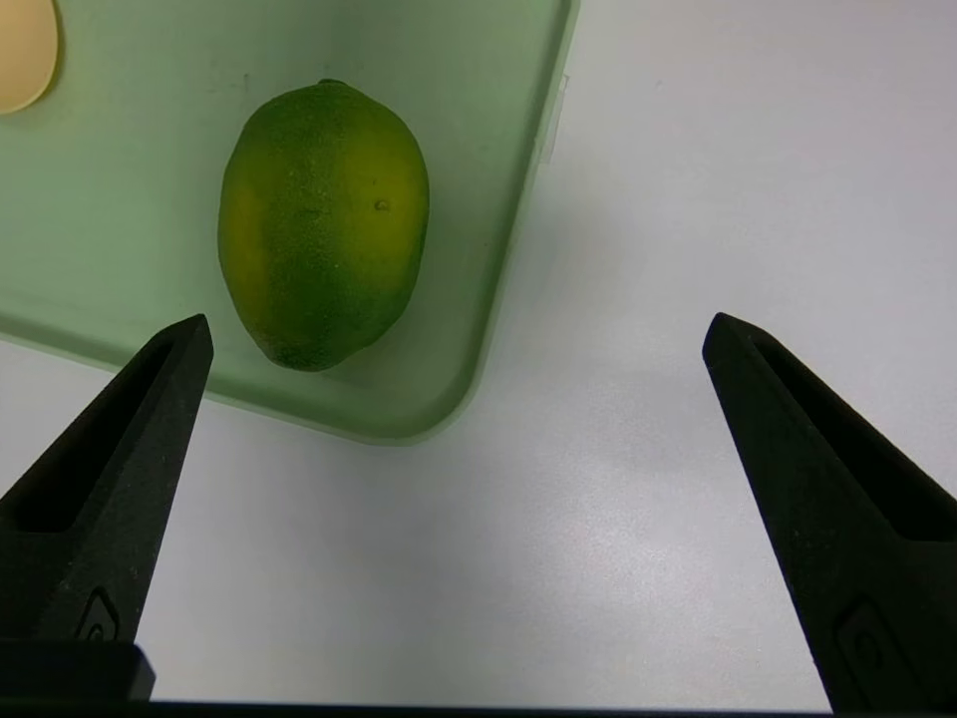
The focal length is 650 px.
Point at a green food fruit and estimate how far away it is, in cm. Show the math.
Location: (326, 185)
Endpoints: (299, 369), (342, 83)
Apparent size = √((342 - 299)² + (369 - 83)²) = 289 px
True size ≈ 8.2 cm
Distance = focal length × true size / apparent size = 650 × 8.2 / 289 = 18.4 cm
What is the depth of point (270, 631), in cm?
25.4
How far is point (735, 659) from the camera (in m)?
0.229
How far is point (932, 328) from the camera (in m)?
0.210
